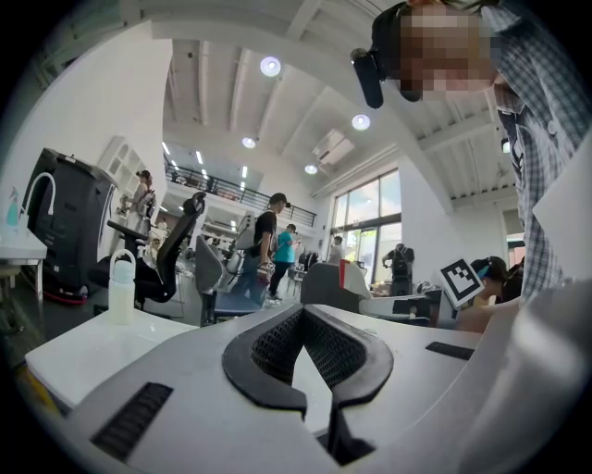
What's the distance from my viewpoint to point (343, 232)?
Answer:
About 575.7 centimetres.
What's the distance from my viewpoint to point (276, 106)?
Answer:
About 399.7 centimetres.
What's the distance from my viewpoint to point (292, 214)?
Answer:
About 646.7 centimetres.
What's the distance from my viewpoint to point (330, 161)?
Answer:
About 521.5 centimetres.
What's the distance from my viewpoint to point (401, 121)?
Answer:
About 111.2 centimetres.
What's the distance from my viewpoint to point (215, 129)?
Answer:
About 479.4 centimetres.
